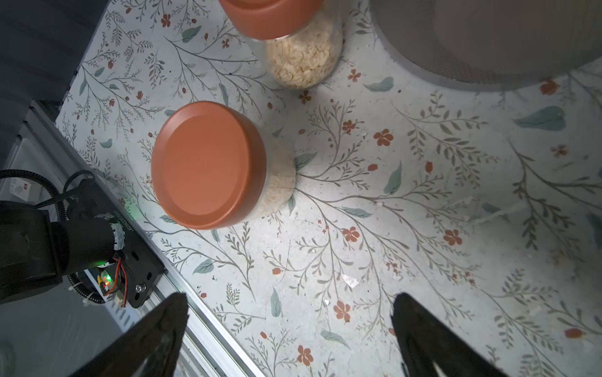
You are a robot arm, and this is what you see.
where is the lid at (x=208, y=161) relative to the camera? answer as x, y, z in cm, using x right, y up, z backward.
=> (-5.3, 1.4, -13.5)
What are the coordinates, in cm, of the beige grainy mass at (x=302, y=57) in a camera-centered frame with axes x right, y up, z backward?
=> (0.9, 10.6, -18.8)
